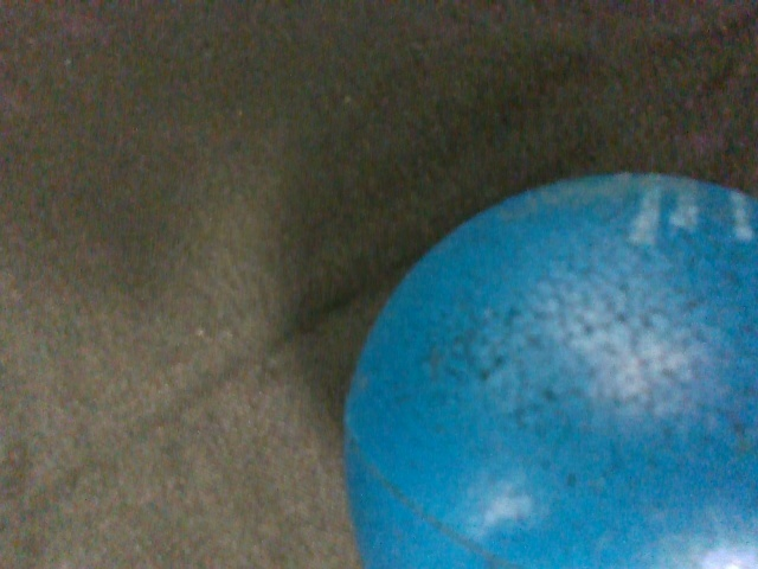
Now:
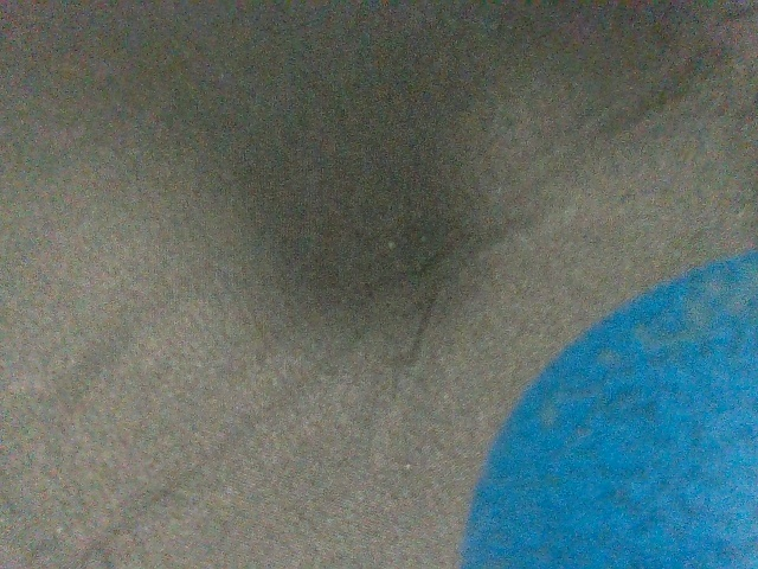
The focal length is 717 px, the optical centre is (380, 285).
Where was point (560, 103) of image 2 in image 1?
out of view
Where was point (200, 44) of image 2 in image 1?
out of view
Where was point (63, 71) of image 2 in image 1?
out of view
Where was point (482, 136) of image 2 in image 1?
out of view
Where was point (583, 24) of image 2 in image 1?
out of view
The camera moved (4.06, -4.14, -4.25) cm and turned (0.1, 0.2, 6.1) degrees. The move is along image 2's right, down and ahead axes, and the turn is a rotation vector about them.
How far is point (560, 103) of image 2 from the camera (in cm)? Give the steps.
Match in image 1: out of view, so can't triangulate
Estimated depth ≈ 15.3 cm
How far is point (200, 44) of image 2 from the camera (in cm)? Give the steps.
Match in image 1: out of view, so can't triangulate
Estimated depth ≈ 15.6 cm
